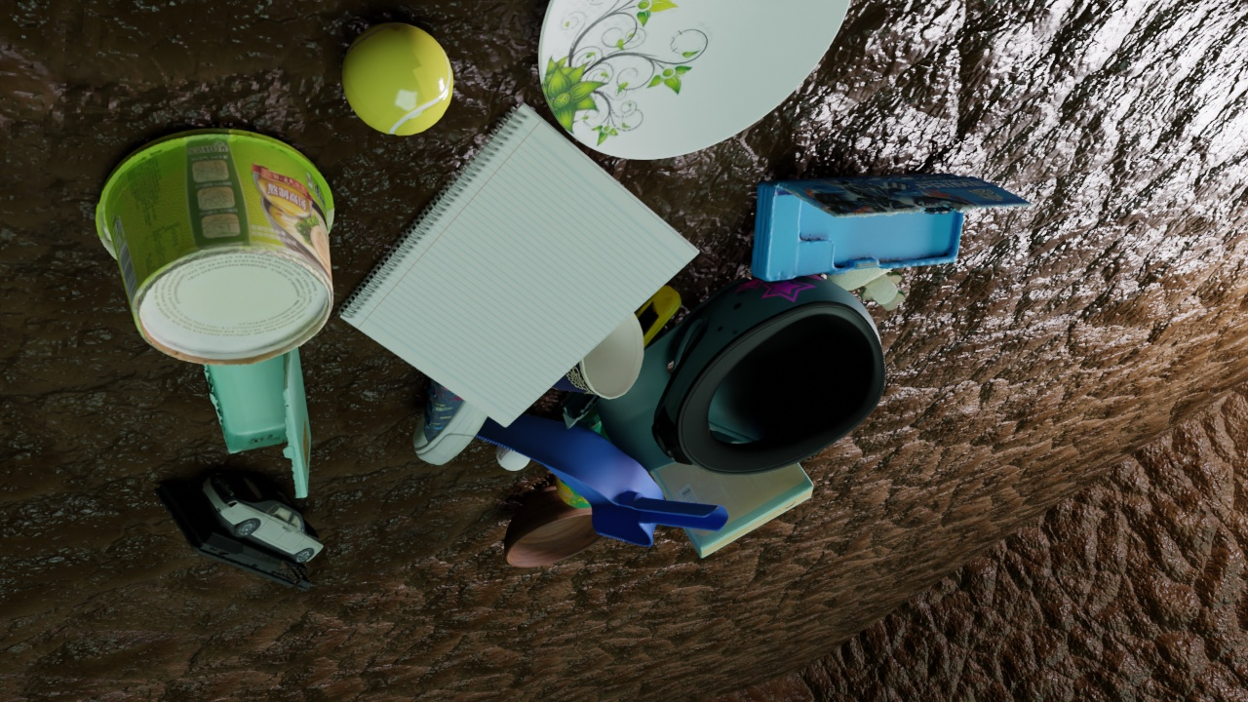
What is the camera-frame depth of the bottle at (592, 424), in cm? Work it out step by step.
Opposite edges: (587, 395), (573, 507)
Physical size across the view: about 13.2 cm
Apparent size = sqrt((587 - 573)^2 + (507 - 395)^2) = 113 px
Focal length: about 890 px
Distance = focal length * physical size / apparent size = 890 * 13.2 / 113 = 104.0 cm
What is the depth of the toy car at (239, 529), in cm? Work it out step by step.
Opposite edges: (158, 486), (322, 548)
Physical size across the view: about 17.8 cm
Apparent size = sqrt((322 - 158)^2 + (548 - 486)^2) = 175 px
Distance = focal length * physical size / apparent size = 890 * 17.8 / 175 = 90.5 cm
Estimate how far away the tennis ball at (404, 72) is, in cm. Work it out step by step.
Opposite edges: (397, 22), (397, 136)
Physical size across the view: about 6.8 cm
Apparent size = 136 - 22 = 114 px
Distance = focal length * physical size / apparent size = 890 * 6.8 / 114 = 53.1 cm
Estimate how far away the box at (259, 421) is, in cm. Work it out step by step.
Opposite edges: (271, 358), (296, 498)
Physical size across the view: about 11.8 cm
Apparent size = sqrt((296 - 271)^2 + (498 - 358)^2) = 142 px
Distance = focal length * physical size / apparent size = 890 * 11.8 / 142 = 74.0 cm
